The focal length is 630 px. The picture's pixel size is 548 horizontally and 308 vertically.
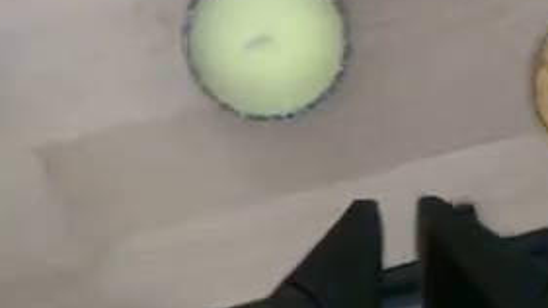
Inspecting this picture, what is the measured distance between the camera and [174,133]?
27.6 centimetres

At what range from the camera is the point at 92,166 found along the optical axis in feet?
0.92

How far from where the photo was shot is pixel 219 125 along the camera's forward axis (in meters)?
0.27

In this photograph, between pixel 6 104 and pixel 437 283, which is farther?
pixel 6 104

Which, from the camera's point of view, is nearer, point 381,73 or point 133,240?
point 381,73

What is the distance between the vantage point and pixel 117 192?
0.929 feet

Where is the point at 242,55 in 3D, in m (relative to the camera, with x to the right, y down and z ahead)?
(-0.012, -0.038, 0.245)

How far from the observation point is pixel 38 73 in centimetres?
27.3

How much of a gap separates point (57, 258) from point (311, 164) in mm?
120

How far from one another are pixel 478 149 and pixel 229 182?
10.9 centimetres

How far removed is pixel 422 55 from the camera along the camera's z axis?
0.26 metres

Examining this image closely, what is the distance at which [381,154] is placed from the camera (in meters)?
0.27

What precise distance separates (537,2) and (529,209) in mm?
91

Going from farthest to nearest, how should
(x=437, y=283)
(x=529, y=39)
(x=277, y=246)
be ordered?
1. (x=277, y=246)
2. (x=529, y=39)
3. (x=437, y=283)

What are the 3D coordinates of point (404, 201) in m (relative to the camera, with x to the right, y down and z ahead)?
(0.058, 0.021, 0.276)

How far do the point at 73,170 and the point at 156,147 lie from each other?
0.04 metres

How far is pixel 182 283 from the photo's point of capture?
291 millimetres
